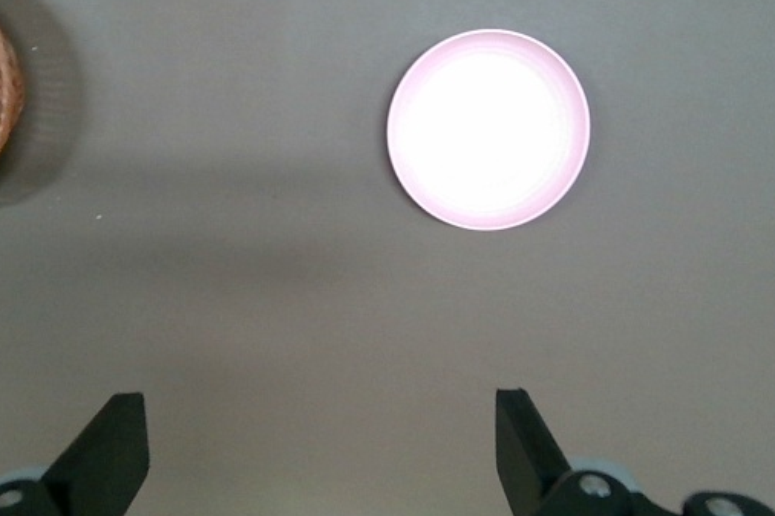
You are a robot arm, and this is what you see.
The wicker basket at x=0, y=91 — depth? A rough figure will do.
~55 cm

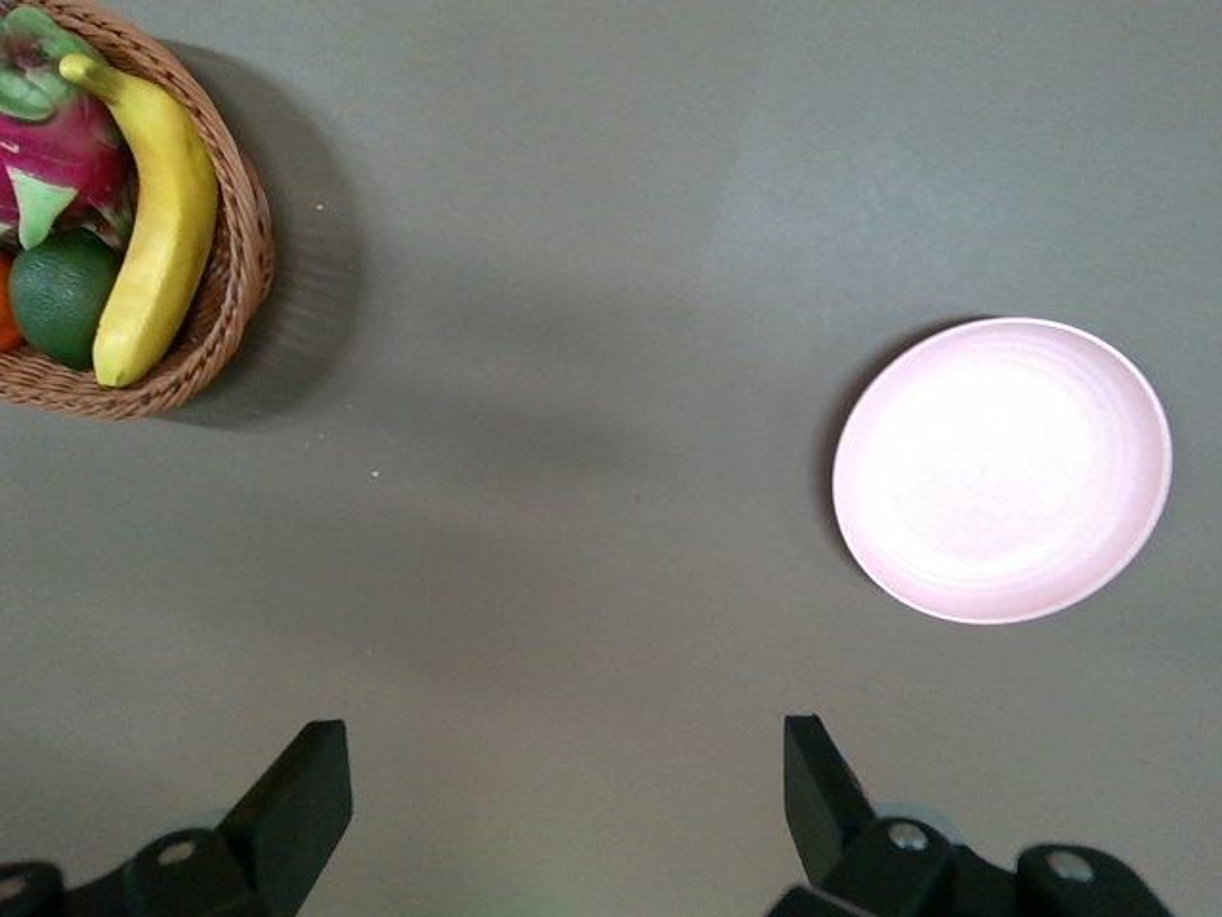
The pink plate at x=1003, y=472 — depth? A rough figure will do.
~46 cm

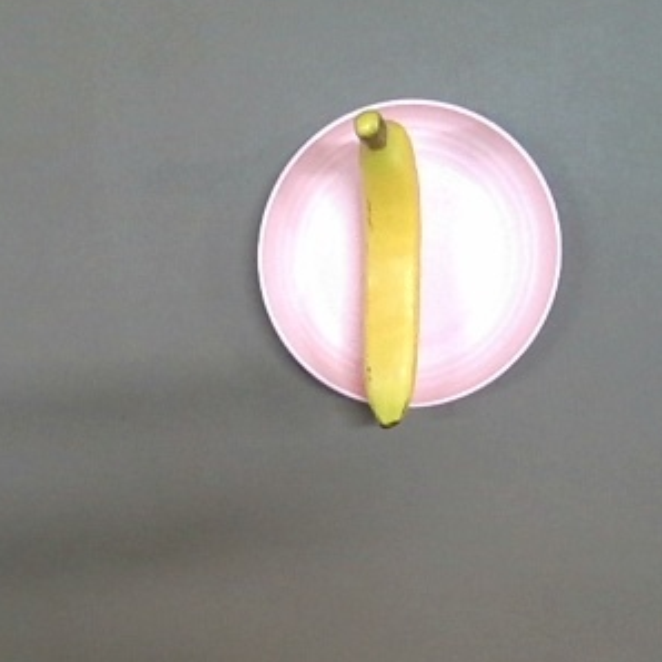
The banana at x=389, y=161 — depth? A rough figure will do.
~50 cm

